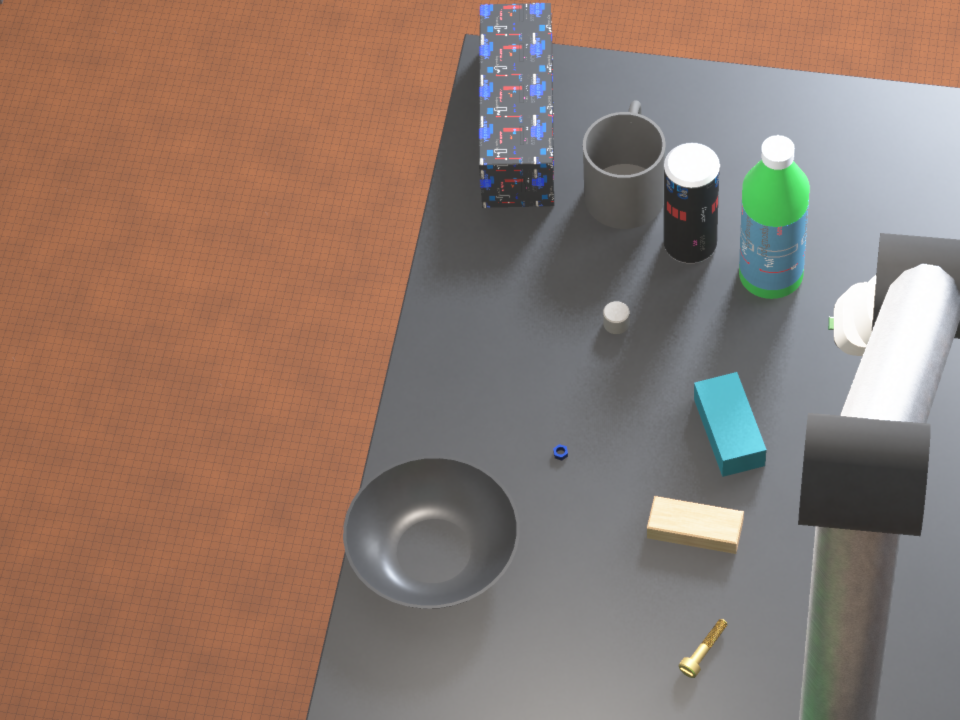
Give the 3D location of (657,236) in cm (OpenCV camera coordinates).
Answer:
(17.7, -12.3, 311.2)

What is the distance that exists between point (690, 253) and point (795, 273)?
0.350 ft

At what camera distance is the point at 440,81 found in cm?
435.3

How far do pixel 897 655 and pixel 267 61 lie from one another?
1824 millimetres

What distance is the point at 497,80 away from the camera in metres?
3.138

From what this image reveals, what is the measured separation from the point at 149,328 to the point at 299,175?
0.313m

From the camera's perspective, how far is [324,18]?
4.426 m

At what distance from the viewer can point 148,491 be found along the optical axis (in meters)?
4.004

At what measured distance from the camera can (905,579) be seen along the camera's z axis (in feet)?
9.461

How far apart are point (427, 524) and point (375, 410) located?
1128 mm

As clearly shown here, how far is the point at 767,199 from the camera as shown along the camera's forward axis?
294.2cm

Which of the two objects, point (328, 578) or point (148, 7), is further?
point (148, 7)

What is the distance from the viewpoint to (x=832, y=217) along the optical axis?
122.65 inches

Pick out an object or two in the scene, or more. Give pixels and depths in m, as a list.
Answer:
- box (516, 105): 3.120 m

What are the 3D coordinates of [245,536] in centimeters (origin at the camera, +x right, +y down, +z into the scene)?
(-29.7, 22.4, 396.0)

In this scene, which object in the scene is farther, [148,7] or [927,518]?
[148,7]

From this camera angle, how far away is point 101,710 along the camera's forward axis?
3832mm

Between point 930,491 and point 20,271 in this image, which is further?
point 20,271
